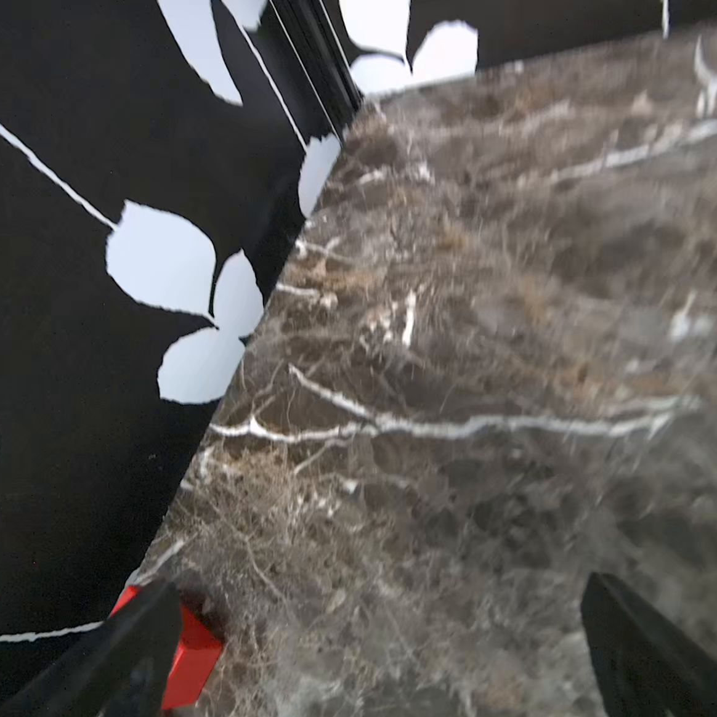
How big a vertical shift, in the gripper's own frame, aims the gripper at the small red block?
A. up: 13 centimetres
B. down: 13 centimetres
B
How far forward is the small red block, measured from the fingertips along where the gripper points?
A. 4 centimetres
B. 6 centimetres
B
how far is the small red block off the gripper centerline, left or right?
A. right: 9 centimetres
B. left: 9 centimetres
B
